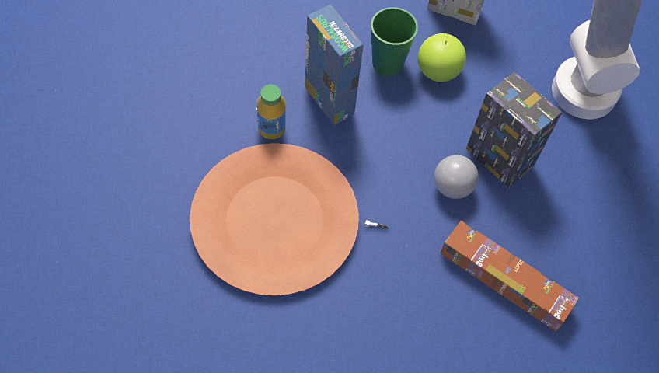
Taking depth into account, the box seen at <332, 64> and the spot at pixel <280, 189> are 0.21 metres apart.
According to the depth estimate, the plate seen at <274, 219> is 1.27 metres from the camera.
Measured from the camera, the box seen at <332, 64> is 1.23 metres away.
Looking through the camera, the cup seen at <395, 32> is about 1.39 metres away.
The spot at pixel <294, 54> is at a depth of 1.42 metres.
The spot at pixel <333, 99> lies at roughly 1.30 metres from the camera.
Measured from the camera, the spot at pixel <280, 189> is 1.30 metres away.
